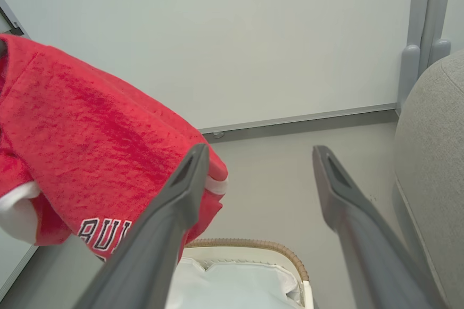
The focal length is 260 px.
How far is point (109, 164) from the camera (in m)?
0.17
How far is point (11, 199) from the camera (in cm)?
14.9
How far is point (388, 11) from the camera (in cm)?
56.1
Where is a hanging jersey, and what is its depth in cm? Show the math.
Position in the image: (69, 142)
Endpoints: (0, 226), (97, 69)
Apparent size = sqrt((97 - 0)^2 + (226 - 69)^2) = 185 px
Actual size: about 11.4 cm
Distance from the camera = focal length * actual size / apparent size = 260 * 11.4 / 185 = 16.0 cm
